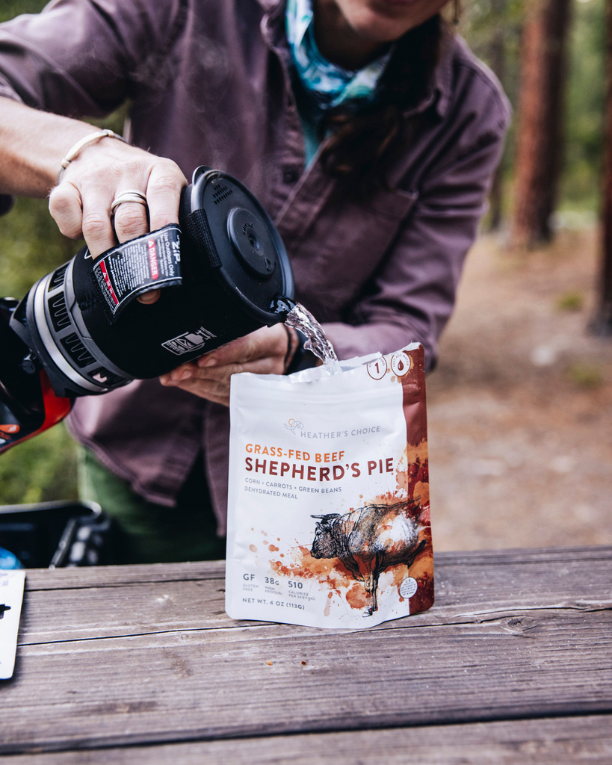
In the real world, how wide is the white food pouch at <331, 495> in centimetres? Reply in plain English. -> The real-world width of the white food pouch at <331, 495> is close to 13.0 centimeters.
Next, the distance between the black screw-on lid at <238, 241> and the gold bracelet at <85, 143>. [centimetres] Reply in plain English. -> The gold bracelet at <85, 143> lies at a distance from the black screw-on lid at <238, 241> of about 12.9 centimeters.
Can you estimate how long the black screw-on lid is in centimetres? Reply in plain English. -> The object referred to as the black screw-on lid is roughly 11.0 centimeters long.
